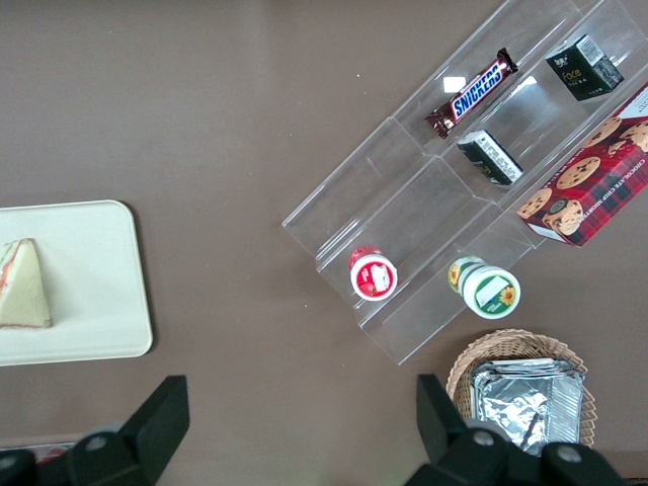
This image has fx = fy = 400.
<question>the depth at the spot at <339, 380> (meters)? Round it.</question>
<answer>around 0.66 m</answer>
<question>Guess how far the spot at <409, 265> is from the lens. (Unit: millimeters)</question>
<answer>around 618 mm</answer>
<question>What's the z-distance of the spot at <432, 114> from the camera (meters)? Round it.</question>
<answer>around 0.53 m</answer>
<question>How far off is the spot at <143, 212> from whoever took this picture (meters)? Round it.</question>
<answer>around 0.62 m</answer>
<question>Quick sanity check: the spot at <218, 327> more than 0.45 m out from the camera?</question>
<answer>yep</answer>
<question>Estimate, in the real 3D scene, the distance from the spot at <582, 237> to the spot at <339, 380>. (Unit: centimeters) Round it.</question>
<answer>around 42 cm</answer>
